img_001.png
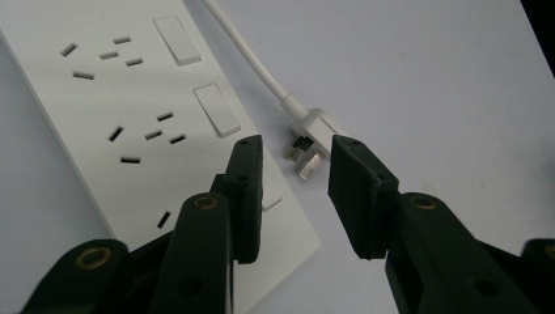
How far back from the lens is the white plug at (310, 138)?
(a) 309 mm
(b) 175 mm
(b)
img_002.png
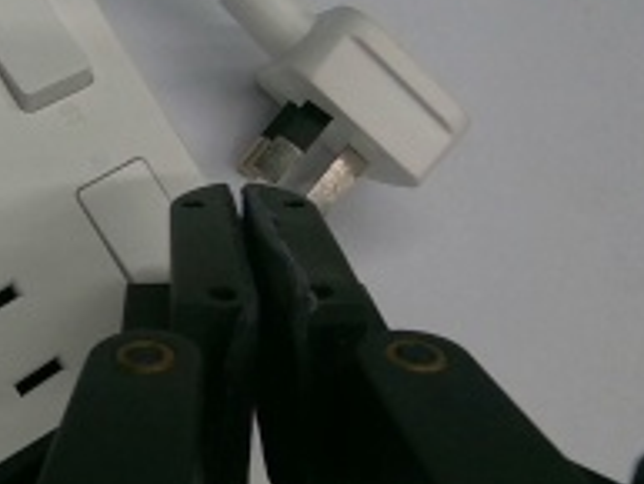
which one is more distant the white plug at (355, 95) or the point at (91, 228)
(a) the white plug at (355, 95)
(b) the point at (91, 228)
(a)
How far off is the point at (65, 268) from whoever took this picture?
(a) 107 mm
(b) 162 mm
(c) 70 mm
(a)
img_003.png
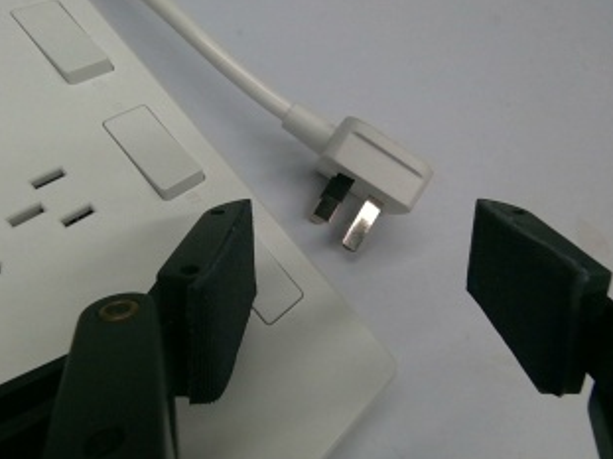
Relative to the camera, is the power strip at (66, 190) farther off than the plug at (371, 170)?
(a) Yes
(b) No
(b)
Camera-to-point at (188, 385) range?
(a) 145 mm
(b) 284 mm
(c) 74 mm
(c)
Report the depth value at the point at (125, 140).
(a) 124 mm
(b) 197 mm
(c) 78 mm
(a)
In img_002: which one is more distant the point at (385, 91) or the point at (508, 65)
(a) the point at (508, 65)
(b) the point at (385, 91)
(a)
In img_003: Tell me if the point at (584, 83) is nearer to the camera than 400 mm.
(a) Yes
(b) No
(a)
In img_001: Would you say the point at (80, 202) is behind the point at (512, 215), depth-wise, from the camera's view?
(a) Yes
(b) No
(b)
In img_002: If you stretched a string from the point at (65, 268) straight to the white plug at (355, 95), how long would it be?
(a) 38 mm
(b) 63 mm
(b)
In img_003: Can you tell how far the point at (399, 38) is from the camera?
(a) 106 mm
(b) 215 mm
(b)
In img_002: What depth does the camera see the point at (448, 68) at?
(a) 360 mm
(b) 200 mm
(b)
